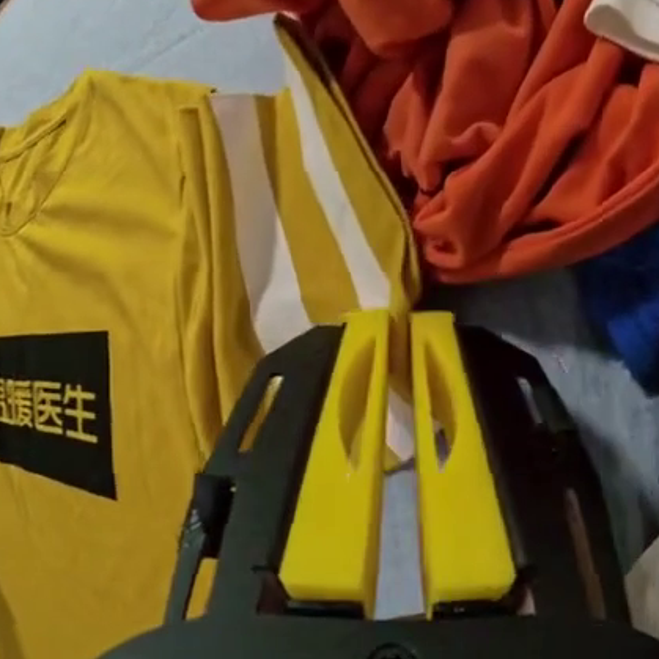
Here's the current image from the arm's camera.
Find the distance between point 187,321 and the camera. 29.5 cm.
Is point 269,254 nearer to the camera than point 41,194, or the other way round? Point 269,254.
Check: point 139,609 nearer than 50 cm to camera? Yes.
What depth would a depth sensor at the camera report for point 41,131? 41.0 cm.
Which is nearer in depth, point 483,66 or point 71,228? Point 483,66.
